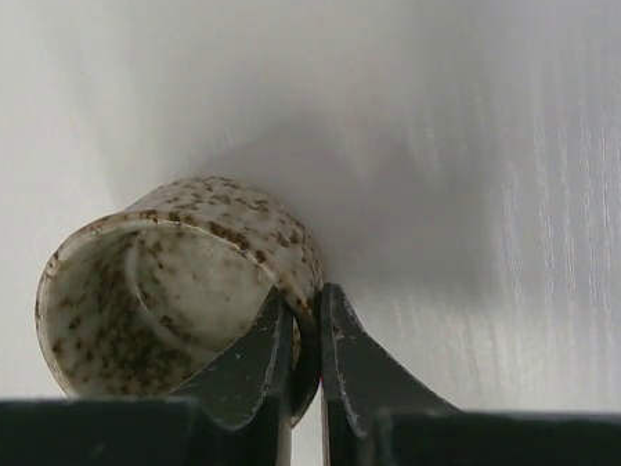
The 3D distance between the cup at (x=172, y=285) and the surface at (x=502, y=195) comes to 10.0 cm.
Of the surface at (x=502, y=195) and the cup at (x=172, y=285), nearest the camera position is the surface at (x=502, y=195).
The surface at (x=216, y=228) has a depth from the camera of 12.4 cm.
